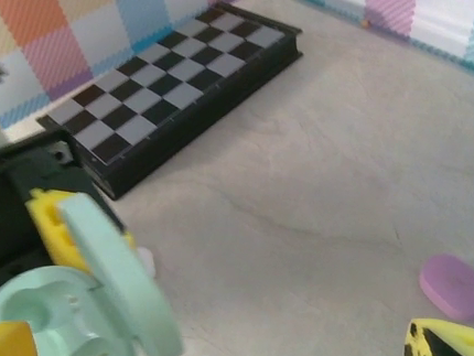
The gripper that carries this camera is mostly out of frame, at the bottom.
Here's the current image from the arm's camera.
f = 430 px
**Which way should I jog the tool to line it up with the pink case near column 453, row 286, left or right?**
Right.

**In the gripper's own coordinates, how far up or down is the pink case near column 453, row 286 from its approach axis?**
6.6 inches down.

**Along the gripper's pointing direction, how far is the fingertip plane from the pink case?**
~8.6 inches.

